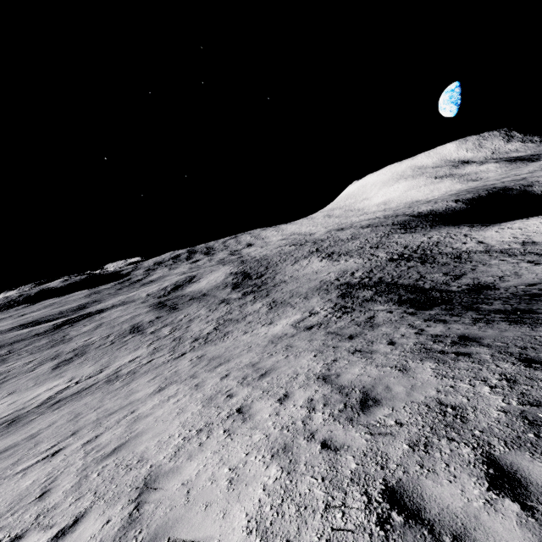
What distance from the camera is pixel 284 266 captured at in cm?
5888

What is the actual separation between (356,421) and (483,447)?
5.58 feet

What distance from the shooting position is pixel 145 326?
34188mm

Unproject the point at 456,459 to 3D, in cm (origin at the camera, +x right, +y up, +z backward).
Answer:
(210, -213, -306)

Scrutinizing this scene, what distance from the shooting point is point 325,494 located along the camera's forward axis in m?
3.06

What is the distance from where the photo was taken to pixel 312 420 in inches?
189

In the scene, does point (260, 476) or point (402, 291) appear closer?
point (260, 476)

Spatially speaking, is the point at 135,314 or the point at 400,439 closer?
the point at 400,439

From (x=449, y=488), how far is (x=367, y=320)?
449 inches

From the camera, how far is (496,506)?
2426 millimetres

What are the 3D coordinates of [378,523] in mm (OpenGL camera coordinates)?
(999, -2358, -2527)

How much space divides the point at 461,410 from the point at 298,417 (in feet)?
8.58

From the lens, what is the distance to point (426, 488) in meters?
2.78

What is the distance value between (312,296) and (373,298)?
7856 millimetres

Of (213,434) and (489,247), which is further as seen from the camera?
(489,247)

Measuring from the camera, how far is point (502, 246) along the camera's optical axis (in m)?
31.7

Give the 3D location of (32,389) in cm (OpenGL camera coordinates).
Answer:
(-1802, -893, -2048)

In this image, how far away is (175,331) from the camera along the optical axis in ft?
89.8

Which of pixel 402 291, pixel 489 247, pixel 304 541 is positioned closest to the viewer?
pixel 304 541

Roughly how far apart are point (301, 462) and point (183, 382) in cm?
845

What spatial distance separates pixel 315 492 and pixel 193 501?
69.8 inches

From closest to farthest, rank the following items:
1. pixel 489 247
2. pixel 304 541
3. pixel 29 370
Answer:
pixel 304 541
pixel 29 370
pixel 489 247

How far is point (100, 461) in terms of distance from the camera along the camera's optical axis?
6.04m
